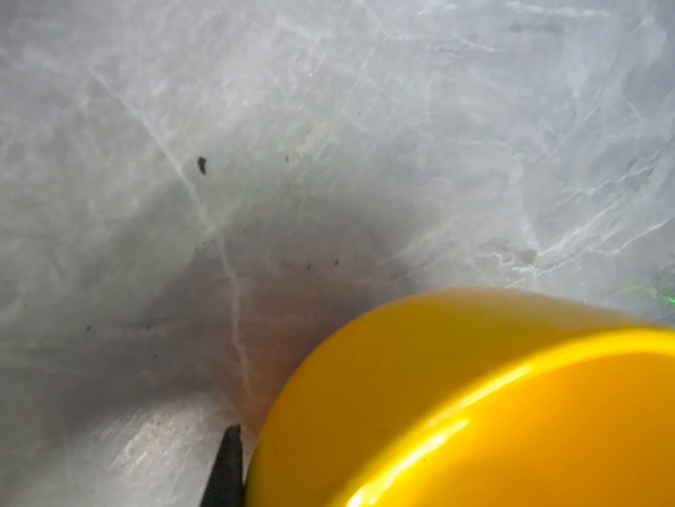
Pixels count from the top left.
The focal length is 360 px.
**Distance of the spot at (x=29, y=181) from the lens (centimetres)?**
7.0 centimetres

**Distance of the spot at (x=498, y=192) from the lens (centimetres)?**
14.9 centimetres

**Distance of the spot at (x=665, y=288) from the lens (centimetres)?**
22.1 centimetres

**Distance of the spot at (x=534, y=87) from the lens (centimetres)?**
14.7 centimetres

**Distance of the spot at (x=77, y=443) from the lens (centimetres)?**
8.7 centimetres

